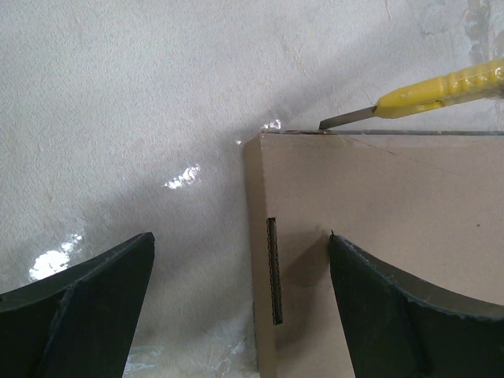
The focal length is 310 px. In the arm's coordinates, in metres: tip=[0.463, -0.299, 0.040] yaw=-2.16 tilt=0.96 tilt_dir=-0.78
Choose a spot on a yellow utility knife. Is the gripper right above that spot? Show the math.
Yellow utility knife: at (480, 82)
Where the gripper would land: (230, 239)
Error right in the picture ≈ 0.064 m
Error up in the picture ≈ 0.055 m
Picture right, in the arm's axes = (cos(yaw), sin(yaw)) = (cos(-2.16), sin(-2.16)) = (-0.556, -0.831)
Picture up, in the arm's axes = (-sin(yaw), cos(yaw)) = (0.831, -0.556)
Move = error right × picture right + error up × picture up = 0.064 × (-0.556, -0.831) + 0.055 × (0.831, -0.556) = (0.010, -0.084) m
Target = tip + move = (0.463, -0.299) + (0.010, -0.084) = (0.473, -0.383) m
Length of the move = √(0.010² + (-0.084)²) = 0.085 m
Lined up (within 0.02 m)? 0.085 ≥ 0.02, so no
